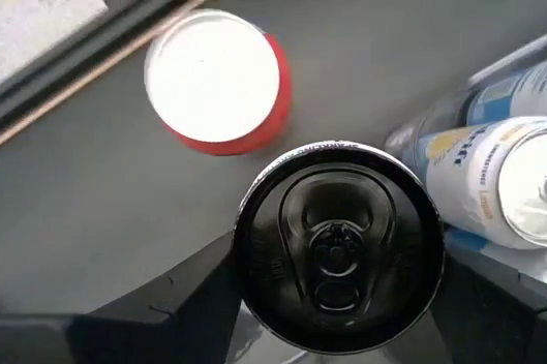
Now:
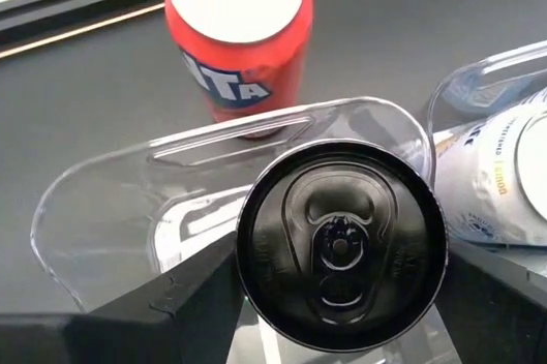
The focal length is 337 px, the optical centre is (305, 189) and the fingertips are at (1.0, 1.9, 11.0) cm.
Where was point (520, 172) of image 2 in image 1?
[502, 200]
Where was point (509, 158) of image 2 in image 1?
[492, 188]
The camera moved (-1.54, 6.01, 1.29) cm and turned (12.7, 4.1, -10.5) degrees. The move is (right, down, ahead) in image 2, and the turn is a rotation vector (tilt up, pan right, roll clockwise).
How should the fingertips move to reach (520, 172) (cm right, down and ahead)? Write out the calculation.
Same point in image 1: (502, 200)
Lens distortion: small
Corrected for the turn = (502, 200) rotated by (-12.7, -4.1, 10.5) degrees = (467, 309)
Shift in y = 309 - 172 = 137 px
Pixels from centre = 309 - 189 = 120 px
Depth = (focal length × move down - pixels from centre × move ahead) / shift = (337 × 6.01 - 120 × 1.29) / 137 = (2025.37 - 154.8) / 137 = 1870.57 / 137 = 13.7 cm
Right of the camera = (x - centre x) × depth / focal length = (520 - 305) × 13.7 / 337 = 8.7 cm
Down from the camera = (y - centre y) × depth / focal length = (172 - 189) × 13.7 / 337 = -0.7 cm
From the fingertips = (right, down, depth) - fingertips = (8.7, -0.7, 13.7) - (1.0, 1.9, 11.0) = (7.7, -2.6, 2.7) cm
Would the fingertips close on that exact spot? no
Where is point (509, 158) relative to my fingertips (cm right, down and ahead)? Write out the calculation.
Same point in image 1: (492, 188)
Lens distortion: small
Corrected for the turn = (492, 188) rotated by (-12.7, -4.1, 10.5) degrees = (458, 295)
Shift in y = 295 - 158 = 137 px
Pixels from centre = 295 - 189 = 106 px
Depth = (focal length × move down - pixels from centre × move ahead) / shift = (337 × 6.01 - 106 × 1.29) / 137 = (2025.37 - 136.74) / 137 = 1888.63 / 137 = 13.8 cm
Right of the camera = (x - centre x) × depth / focal length = (509 - 305) × 13.8 / 337 = 8.4 cm
Down from the camera = (y - centre y) × depth / focal length = (158 - 189) × 13.8 / 337 = -1.3 cm
From the fingertips = (right, down, depth) - fingertips = (8.4, -1.3, 13.8) - (1.0, 1.9, 11.0) = (7.4, -3.2, 2.8) cm
Would the fingertips close on that exact spot? no
